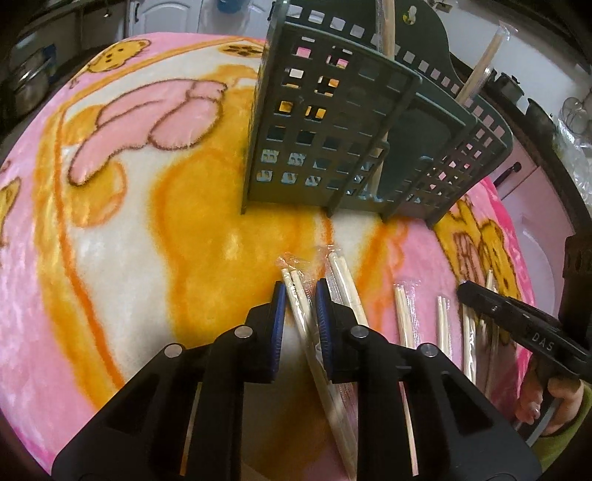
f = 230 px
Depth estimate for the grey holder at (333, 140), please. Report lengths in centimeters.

The depth is 10.9 cm.

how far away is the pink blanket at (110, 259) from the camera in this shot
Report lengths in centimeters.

Estimated at 9.7 cm.

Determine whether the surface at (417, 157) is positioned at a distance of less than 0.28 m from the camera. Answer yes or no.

Yes.

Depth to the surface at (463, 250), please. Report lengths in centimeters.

19.2 cm.

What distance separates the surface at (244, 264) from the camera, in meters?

Maybe 0.122 m.

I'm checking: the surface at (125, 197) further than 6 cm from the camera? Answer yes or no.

Yes.

